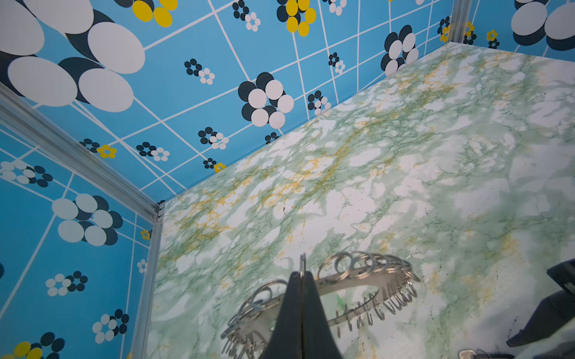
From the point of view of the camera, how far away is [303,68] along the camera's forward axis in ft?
1.99

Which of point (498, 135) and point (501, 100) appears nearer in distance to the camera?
point (498, 135)

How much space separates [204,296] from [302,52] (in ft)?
1.99

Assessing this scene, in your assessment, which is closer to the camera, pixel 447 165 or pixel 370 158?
pixel 447 165

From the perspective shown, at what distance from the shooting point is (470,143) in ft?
1.41

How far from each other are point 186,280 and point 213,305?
0.10 metres

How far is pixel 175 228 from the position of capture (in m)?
0.53

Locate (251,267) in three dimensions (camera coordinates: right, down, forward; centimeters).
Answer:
(-9.7, 18.7, 39.9)

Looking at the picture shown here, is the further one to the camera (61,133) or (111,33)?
(61,133)

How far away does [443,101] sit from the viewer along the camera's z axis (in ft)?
1.76

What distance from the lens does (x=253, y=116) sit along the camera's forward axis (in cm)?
62.2

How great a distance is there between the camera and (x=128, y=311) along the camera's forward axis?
446mm

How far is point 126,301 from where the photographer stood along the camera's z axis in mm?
452

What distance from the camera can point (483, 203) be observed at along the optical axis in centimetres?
34.6

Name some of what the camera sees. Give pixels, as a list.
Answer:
- keyring [347, 284]

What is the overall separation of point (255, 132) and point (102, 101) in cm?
36.8

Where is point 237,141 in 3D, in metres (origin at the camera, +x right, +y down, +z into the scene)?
(-0.200, -0.077, 0.642)

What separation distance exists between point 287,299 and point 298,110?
0.64m
